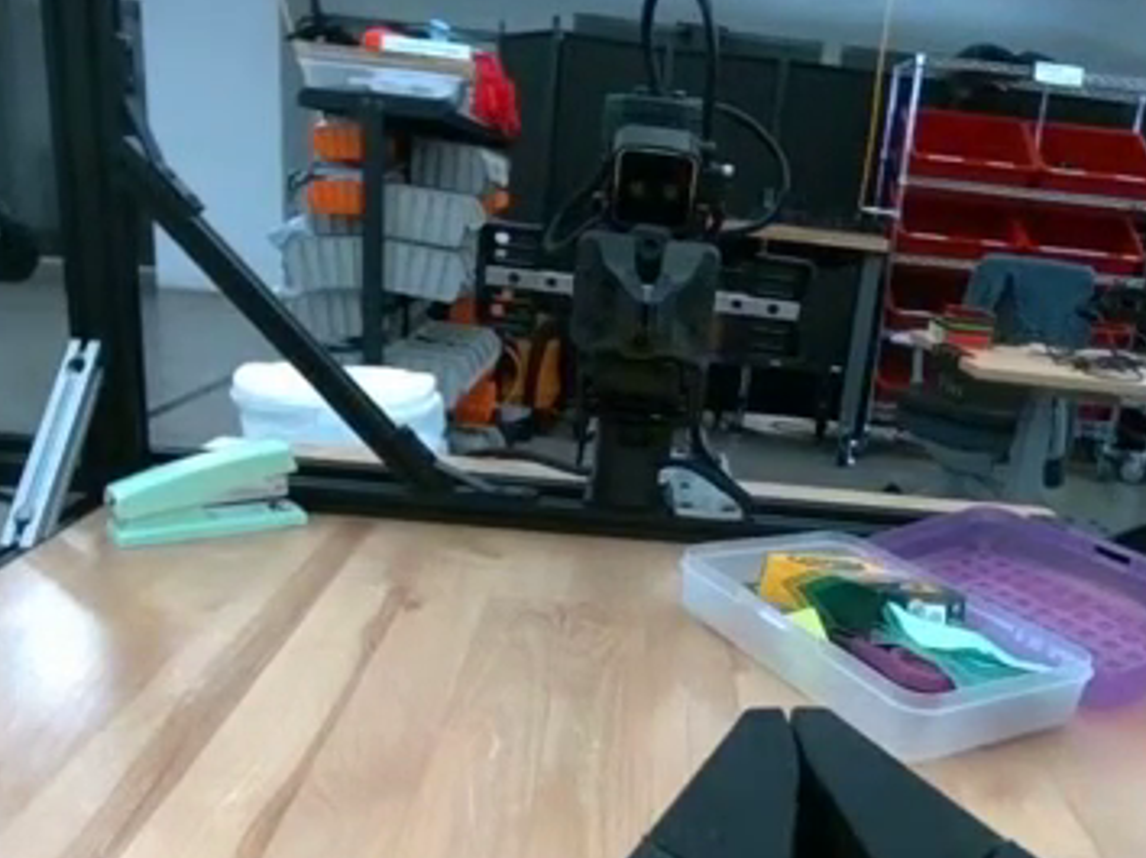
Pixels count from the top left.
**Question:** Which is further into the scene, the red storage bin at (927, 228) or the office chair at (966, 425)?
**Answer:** The red storage bin is further away.

